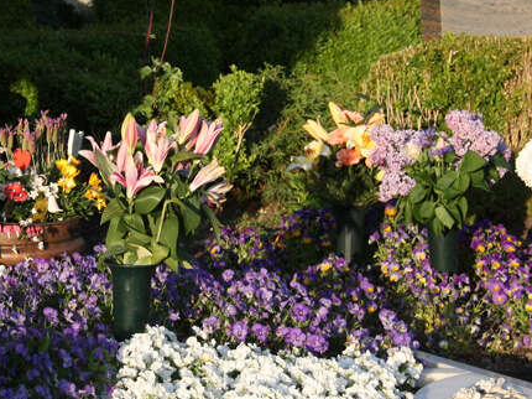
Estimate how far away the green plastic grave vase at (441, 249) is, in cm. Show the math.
Edge pixels: (451, 228), (451, 273)
Real size ≈ 22.8 cm
Apparent size = 273 − 228 = 45 px
Focal length ≈ 1250 px
Distance from the camera = focal length × real size / apparent size = 1250 × 22.8 / 45 = 633.3 cm
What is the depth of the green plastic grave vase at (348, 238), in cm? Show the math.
Edge pixels: (350, 204), (350, 264)
Real size ≈ 33.2 cm
Apparent size = 264 − 204 = 60 px
Distance from the camera = focal length × real size / apparent size = 1250 × 33.2 / 60 = 691.7 cm
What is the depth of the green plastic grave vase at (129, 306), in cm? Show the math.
Edge pixels: (130, 264), (126, 339)
Real size ≈ 31.1 cm
Apparent size = √((130 − 126)² + (339 − 264)²) = 75 px
Distance from the camera = focal length × real size / apparent size = 1250 × 31.1 / 75 = 518.3 cm
